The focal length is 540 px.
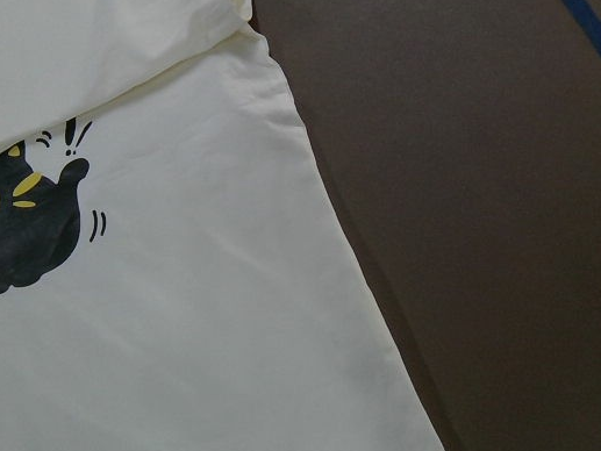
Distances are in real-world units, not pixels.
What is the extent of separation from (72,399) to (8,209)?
5.95 inches

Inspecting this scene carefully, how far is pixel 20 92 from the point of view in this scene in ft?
1.349

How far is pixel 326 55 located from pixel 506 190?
0.138 metres

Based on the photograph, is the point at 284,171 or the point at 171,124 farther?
the point at 171,124

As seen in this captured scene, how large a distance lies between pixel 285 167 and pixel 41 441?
236 mm

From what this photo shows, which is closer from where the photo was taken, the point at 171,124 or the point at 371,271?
the point at 371,271

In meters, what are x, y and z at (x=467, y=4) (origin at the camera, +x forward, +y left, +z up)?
(0.320, -0.099, 0.131)

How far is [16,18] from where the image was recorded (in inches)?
17.03

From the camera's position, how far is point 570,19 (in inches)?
11.83

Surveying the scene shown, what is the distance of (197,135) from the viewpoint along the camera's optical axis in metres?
0.353

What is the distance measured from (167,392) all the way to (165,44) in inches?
9.24

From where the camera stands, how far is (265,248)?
1.060 feet

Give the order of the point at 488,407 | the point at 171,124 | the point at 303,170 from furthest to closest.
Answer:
1. the point at 171,124
2. the point at 303,170
3. the point at 488,407

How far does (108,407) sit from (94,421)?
0.043 ft

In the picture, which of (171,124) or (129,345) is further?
(171,124)

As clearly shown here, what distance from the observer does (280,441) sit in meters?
0.299

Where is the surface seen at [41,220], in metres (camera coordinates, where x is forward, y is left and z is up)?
(0.380, 0.187, 0.004)

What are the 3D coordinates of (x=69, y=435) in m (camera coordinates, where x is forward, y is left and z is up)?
(0.338, 0.147, -0.133)

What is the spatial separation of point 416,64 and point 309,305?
0.156 metres

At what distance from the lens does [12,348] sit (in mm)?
365

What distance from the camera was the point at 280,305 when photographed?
31.4 cm

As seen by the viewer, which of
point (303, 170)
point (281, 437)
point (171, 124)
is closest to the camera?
point (281, 437)

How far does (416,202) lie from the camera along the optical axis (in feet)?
1.001
